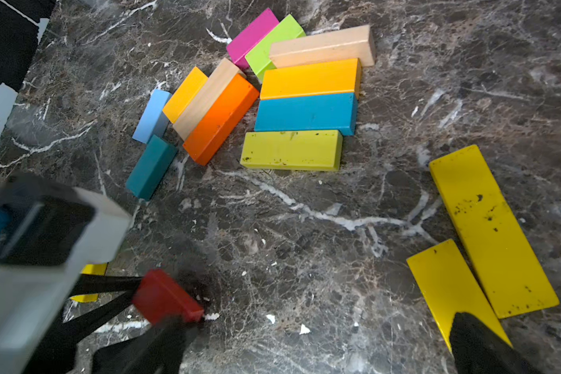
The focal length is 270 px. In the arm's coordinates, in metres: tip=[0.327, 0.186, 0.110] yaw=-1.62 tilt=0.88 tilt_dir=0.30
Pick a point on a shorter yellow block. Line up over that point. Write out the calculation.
Shorter yellow block: at (446, 287)
Going straight down, the gripper lands at: (371, 304)
Gap right in the image ≈ 0.047 m
Gap up in the image ≈ 0.011 m
Image right, in the arm's axes = (cos(yaw), sin(yaw)) = (cos(-1.62), sin(-1.62)) = (-0.049, -0.999)
Image up, in the arm's axes = (-sin(yaw), cos(yaw)) = (0.999, -0.049)
Move = gap right * image right + gap up * image up = 0.047 * (-0.049, -0.999) + 0.011 * (0.999, -0.049) = (0.009, -0.047) m
Target = tip + move = (0.327, 0.186) + (0.009, -0.047) = (0.336, 0.139) m
Length of the move = sqrt(0.009^2 + (-0.047)^2) = 0.048 m
Lined up already (within 0.02 m)? 0.048 >= 0.02, so no
